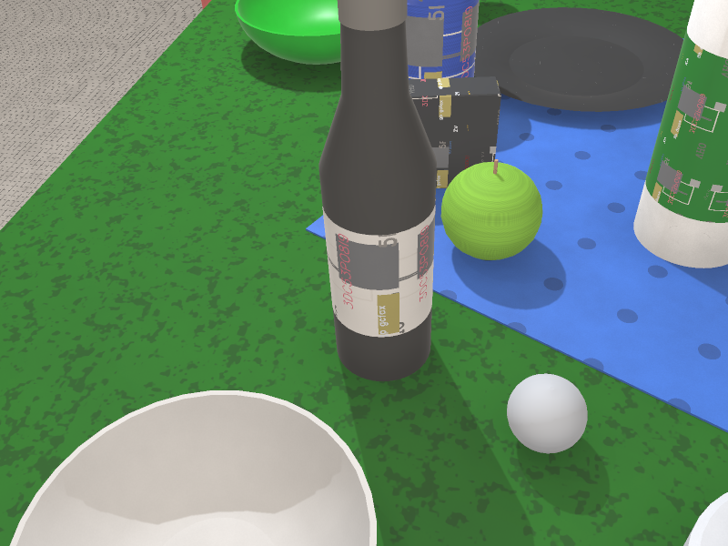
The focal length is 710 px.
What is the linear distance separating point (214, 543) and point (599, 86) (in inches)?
21.24

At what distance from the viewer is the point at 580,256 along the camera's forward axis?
0.507 metres

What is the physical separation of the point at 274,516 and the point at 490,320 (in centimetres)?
18.9

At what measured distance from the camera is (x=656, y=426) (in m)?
0.401

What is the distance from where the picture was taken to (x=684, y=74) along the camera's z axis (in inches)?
16.95

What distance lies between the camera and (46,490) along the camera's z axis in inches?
13.08

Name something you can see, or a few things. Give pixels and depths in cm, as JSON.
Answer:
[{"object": "box", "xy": [459, 121], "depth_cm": 53.2}, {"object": "bottle", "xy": [379, 199], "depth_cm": 34.1}, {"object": "ball", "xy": [547, 413], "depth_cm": 36.5}, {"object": "bowl", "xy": [293, 23], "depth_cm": 80.6}]

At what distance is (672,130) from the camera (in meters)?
0.452

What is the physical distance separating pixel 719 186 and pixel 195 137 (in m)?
0.434

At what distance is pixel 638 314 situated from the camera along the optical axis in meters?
0.463

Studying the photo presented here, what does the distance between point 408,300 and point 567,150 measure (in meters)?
0.289

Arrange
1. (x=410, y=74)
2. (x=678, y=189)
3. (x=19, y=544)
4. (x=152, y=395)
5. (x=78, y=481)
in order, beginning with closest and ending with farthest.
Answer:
(x=19, y=544)
(x=78, y=481)
(x=152, y=395)
(x=678, y=189)
(x=410, y=74)

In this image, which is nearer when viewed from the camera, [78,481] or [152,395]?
[78,481]

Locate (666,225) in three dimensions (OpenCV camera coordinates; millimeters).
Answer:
(206, -33, 485)

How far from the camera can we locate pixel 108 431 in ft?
1.166

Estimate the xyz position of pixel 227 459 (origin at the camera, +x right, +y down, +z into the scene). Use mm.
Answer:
(-72, 98, 376)

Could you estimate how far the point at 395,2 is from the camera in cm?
29.5

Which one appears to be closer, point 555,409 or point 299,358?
point 555,409
